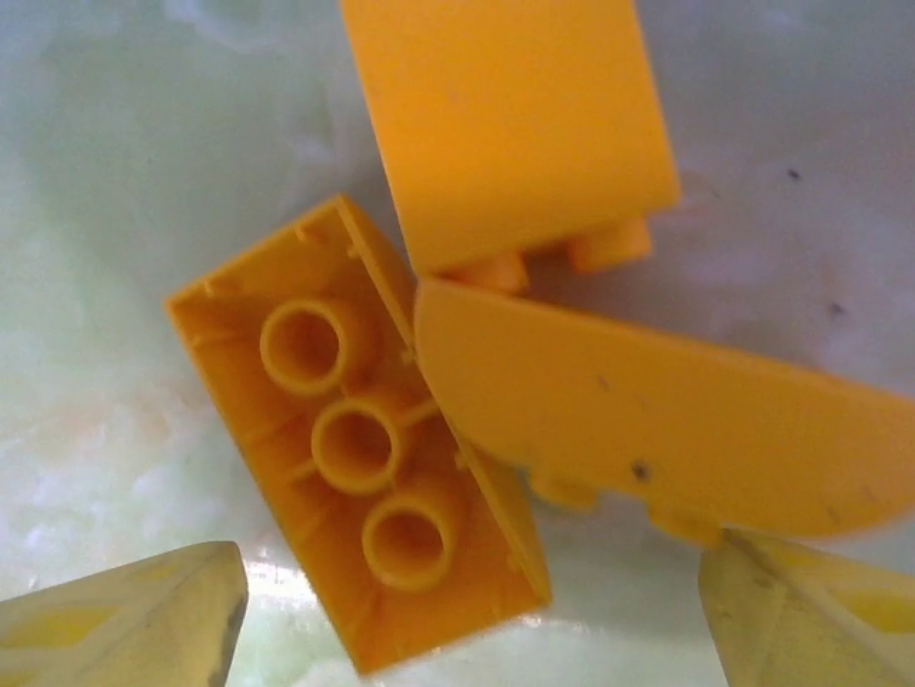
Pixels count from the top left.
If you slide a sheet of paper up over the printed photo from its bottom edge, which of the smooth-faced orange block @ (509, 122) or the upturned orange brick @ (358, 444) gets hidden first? The upturned orange brick
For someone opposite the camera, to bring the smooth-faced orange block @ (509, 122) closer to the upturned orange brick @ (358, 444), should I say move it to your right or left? Right
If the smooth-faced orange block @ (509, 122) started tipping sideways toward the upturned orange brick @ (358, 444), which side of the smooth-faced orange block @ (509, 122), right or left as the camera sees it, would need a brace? Left
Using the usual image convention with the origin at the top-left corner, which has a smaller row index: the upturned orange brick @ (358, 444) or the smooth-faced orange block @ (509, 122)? The smooth-faced orange block
